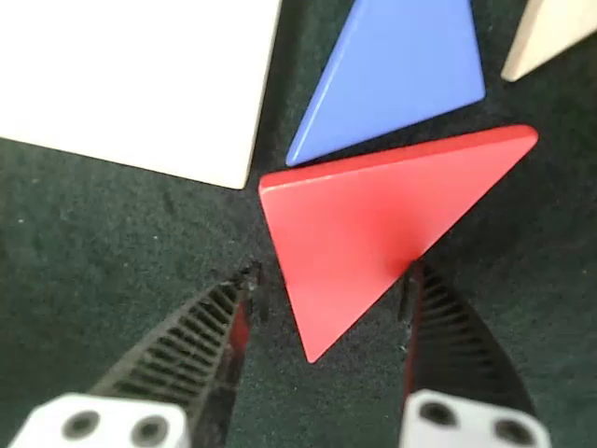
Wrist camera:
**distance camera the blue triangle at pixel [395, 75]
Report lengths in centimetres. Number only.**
9.1

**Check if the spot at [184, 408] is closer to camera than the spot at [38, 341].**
yes

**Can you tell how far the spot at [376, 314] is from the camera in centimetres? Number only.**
13.7

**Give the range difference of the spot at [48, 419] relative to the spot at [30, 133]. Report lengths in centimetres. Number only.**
-3.0

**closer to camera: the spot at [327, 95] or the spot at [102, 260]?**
spot at [327, 95]

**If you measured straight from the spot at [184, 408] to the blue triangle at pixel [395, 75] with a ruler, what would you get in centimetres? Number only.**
7.9

